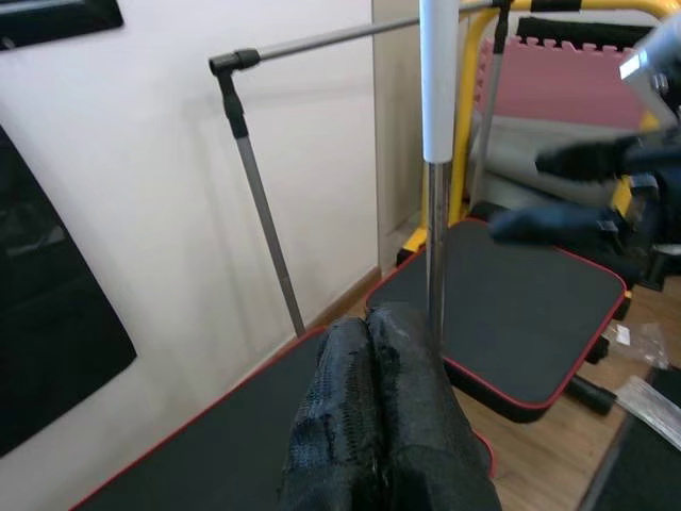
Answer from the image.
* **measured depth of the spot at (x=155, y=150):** 63.5 cm
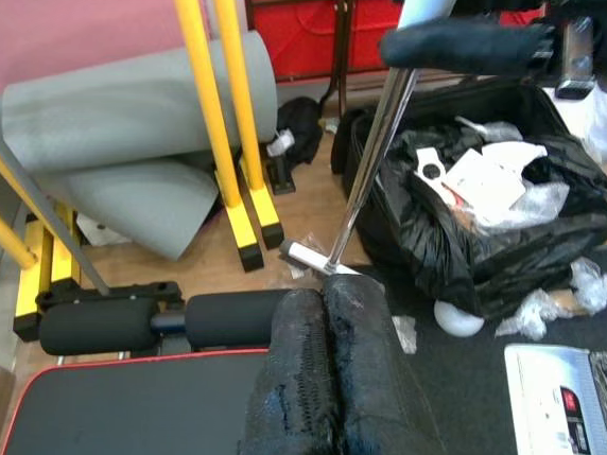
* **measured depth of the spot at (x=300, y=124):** 116.1 cm
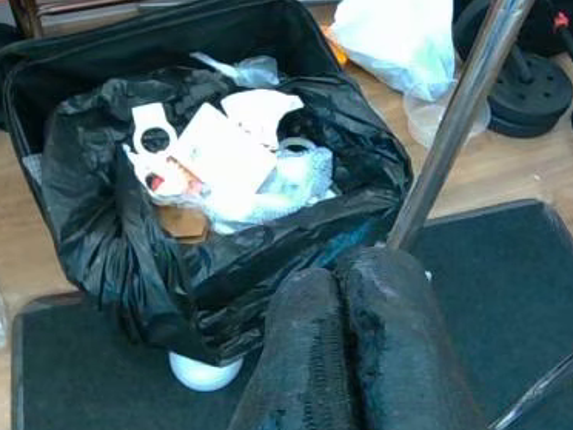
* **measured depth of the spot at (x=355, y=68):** 122.3 cm
